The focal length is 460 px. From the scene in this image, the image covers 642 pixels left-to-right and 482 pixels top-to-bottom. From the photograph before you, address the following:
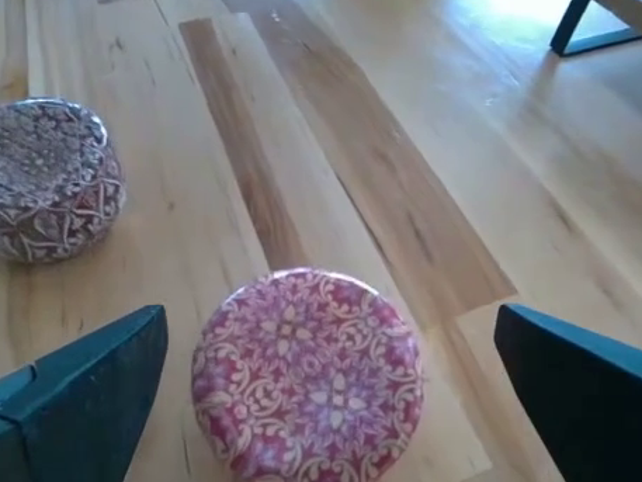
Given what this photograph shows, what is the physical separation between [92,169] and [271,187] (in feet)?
0.251

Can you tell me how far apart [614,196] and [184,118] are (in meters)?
0.209

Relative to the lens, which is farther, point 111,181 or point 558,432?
point 111,181

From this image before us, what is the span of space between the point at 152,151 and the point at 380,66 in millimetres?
135

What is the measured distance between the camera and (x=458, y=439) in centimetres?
15.0

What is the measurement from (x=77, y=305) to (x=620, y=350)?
0.170 meters

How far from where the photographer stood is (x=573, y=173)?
22.0 centimetres

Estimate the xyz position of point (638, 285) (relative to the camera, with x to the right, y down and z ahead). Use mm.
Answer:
(127, 18, 187)

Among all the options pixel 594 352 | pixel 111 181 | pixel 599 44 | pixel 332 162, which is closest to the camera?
pixel 594 352

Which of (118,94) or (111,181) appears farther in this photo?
(118,94)

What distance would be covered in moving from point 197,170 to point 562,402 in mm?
174

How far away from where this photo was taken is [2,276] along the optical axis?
0.175m

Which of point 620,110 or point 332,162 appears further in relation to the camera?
point 620,110

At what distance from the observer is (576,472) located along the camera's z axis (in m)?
0.084

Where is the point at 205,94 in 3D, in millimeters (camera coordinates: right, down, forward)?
(-62, -79, 242)

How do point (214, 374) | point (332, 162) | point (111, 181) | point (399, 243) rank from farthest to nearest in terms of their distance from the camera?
point (332, 162)
point (399, 243)
point (111, 181)
point (214, 374)

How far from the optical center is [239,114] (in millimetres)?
234

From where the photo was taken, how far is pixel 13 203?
147mm

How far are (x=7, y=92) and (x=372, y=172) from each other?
0.202 m

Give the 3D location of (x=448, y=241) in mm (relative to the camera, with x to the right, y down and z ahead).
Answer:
(54, 0, 195)

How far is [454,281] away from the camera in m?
0.184

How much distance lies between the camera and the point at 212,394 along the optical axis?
0.381ft

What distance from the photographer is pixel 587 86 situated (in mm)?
258
